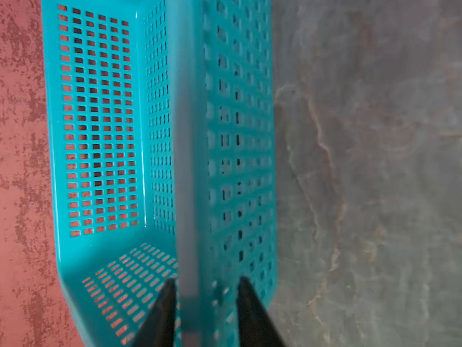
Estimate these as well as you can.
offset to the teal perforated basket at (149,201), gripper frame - 0.063 m left / 0.056 m down / 0.145 m forward
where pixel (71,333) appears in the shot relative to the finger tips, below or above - below
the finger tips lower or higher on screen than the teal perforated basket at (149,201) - lower
